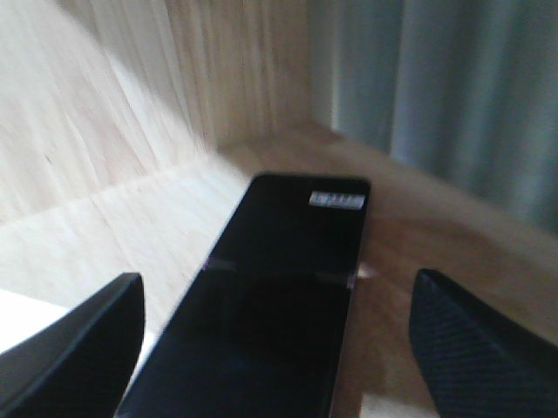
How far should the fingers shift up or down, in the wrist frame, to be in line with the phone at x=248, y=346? Down: 5.6 cm
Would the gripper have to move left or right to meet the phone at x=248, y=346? Left
